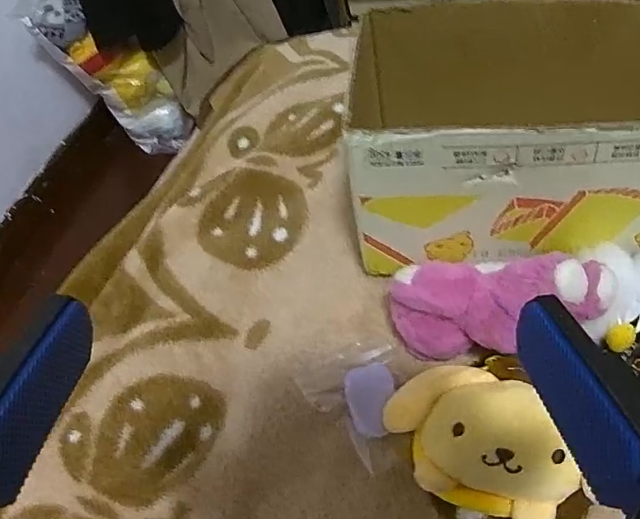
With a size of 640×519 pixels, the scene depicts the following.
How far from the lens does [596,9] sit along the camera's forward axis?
28.4 cm

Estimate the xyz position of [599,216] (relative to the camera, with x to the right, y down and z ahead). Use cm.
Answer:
(15.4, -1.7, 25.1)

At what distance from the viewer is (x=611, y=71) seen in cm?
32.0

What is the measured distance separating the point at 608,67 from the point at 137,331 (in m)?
0.393

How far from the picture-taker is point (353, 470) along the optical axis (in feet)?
0.829

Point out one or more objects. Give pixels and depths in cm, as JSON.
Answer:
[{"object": "yellow dog plush", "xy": [486, 449], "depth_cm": 20.4}]

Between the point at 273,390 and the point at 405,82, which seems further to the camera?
the point at 405,82

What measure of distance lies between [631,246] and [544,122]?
0.464 ft

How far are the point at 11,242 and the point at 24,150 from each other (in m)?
0.210

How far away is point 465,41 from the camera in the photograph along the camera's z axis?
322 millimetres

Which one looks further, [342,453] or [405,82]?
[405,82]

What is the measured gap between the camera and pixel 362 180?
0.248 m

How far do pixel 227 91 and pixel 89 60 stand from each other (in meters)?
0.555

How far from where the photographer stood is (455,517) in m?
0.228

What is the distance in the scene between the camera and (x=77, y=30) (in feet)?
2.844

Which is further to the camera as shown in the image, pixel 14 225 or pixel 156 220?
pixel 14 225

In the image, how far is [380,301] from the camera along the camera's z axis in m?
0.309

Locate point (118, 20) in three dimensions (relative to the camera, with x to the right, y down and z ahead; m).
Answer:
(-0.398, -0.453, 0.854)
